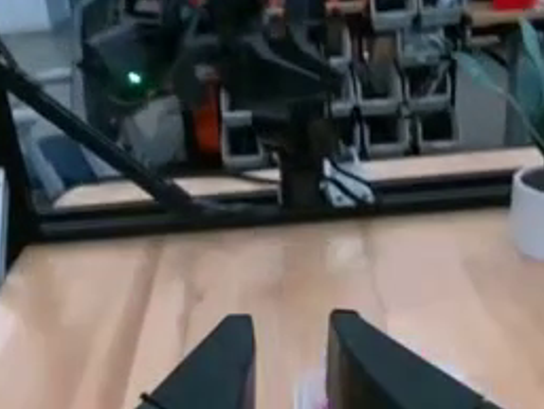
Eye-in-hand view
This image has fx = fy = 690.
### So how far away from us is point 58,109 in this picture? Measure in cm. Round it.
Around 81 centimetres.

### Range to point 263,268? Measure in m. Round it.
It's roughly 0.76 metres from the lens.

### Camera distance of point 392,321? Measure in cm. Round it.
It's roughly 65 centimetres from the lens.

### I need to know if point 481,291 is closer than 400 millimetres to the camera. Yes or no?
no

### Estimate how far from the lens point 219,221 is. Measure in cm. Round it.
About 86 centimetres from the camera.

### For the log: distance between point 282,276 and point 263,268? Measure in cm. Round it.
Best guess: 3 centimetres.

